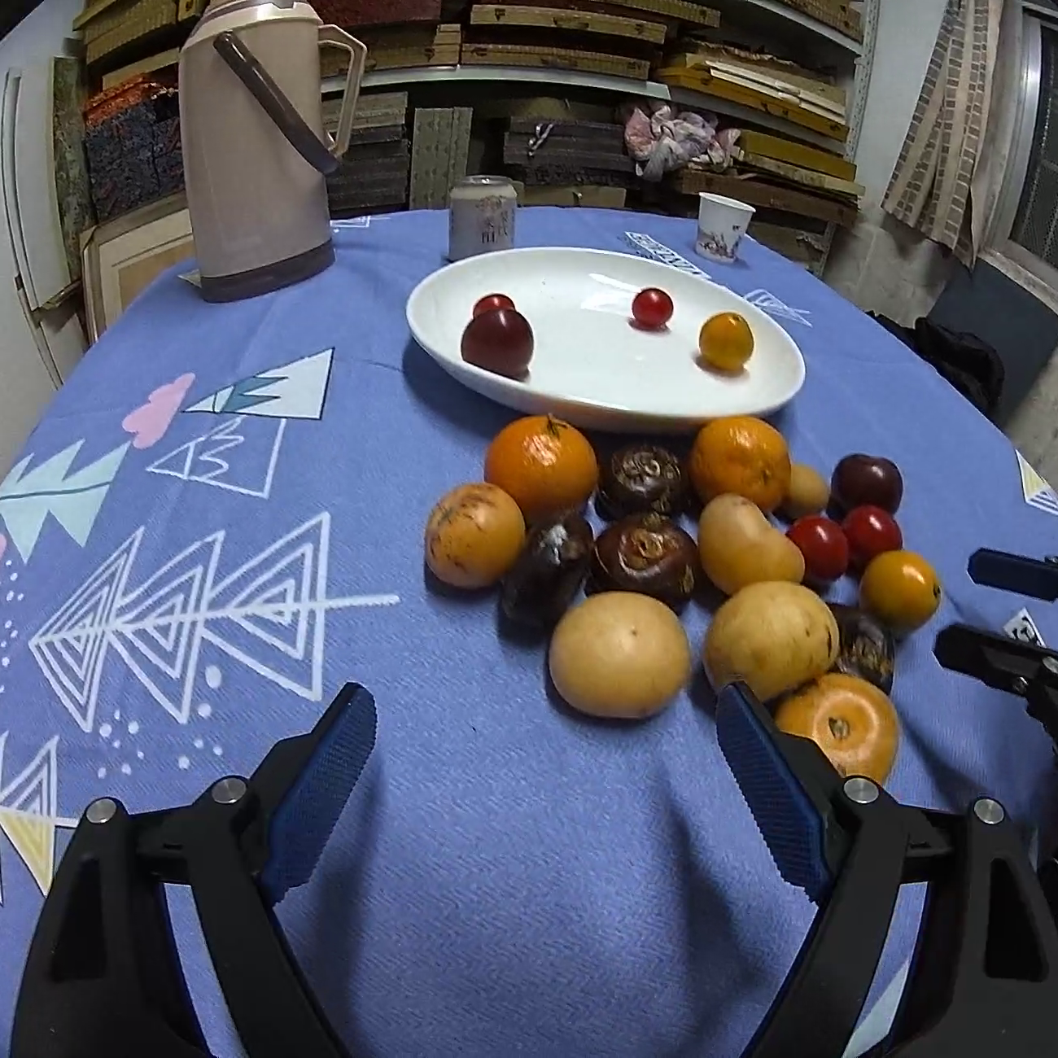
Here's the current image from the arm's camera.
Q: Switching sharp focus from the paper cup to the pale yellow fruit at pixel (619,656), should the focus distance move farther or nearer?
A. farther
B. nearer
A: B
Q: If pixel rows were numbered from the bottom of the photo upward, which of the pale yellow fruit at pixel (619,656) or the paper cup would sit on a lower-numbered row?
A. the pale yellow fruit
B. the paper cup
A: A
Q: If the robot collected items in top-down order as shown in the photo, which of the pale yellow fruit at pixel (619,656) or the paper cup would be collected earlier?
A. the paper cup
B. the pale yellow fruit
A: A
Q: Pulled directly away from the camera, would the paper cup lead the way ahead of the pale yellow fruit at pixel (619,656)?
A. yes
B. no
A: A
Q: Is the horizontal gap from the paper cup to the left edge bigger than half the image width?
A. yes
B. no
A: A
